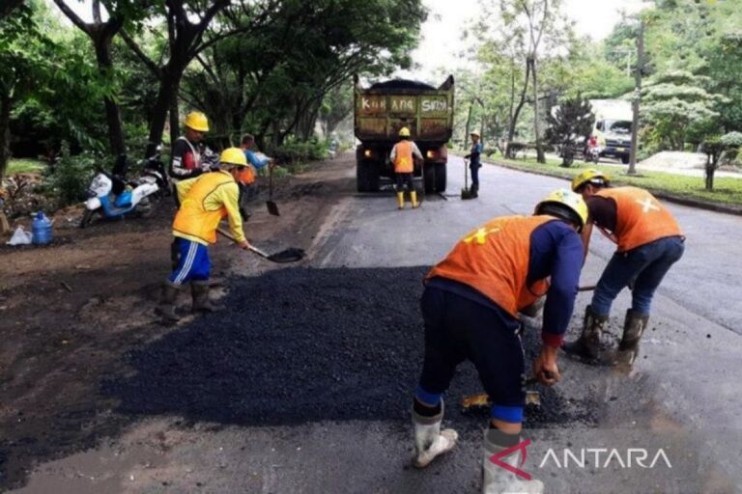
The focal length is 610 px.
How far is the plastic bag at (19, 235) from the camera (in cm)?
797.3
